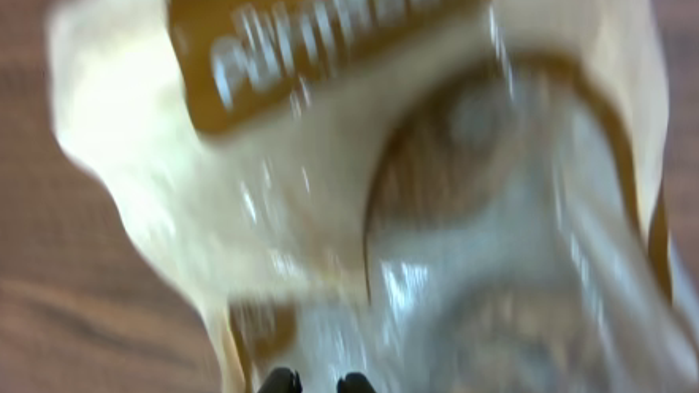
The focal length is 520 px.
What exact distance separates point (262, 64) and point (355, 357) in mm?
83

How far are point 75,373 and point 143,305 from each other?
0.120 feet

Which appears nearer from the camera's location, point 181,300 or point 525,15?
point 525,15

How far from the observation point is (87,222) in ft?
0.510

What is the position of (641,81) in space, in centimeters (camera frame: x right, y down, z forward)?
(6.9, -2.7, 12.6)

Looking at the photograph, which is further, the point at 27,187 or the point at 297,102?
the point at 27,187

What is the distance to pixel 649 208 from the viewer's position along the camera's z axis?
12.9 cm

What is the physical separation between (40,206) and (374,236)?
0.106 m

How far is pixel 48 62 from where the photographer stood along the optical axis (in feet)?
0.494

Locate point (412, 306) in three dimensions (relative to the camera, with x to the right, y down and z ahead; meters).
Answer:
(0.017, 0.030, 0.139)

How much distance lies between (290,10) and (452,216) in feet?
0.217

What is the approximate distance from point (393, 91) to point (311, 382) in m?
0.083

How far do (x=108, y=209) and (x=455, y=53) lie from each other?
0.110 metres

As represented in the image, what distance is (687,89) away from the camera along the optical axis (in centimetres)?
12.7

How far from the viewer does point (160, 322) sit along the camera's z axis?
0.156m

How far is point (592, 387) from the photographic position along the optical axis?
0.441 feet

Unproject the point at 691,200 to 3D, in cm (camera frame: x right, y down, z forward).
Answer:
(8.4, 0.1, 13.0)

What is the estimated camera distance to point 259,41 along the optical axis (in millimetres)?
132

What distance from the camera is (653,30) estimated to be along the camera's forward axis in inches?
4.97

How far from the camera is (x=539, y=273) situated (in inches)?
5.19
